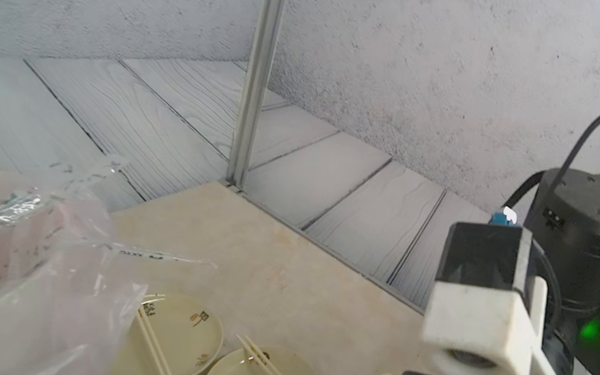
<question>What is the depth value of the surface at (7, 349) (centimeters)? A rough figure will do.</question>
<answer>34 centimeters</answer>
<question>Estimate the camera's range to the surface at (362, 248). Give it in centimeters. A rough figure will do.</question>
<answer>88 centimeters</answer>
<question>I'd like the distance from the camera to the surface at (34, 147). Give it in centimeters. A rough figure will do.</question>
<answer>71 centimeters</answer>
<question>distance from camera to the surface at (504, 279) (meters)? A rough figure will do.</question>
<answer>0.12 meters</answer>
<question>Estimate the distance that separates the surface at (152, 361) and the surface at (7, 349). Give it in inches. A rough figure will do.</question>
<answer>11 inches</answer>
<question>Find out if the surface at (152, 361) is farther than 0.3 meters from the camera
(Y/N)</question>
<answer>Y</answer>
